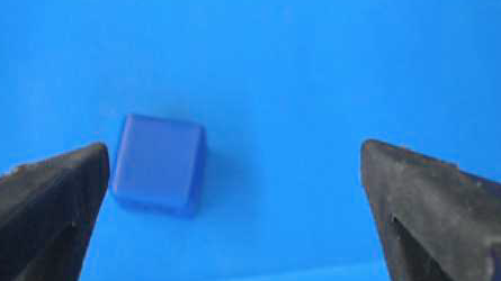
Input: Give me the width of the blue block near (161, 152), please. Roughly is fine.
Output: Approximately 0.04 meters.
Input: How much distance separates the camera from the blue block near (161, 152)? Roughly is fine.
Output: It's roughly 0.35 meters from the lens.
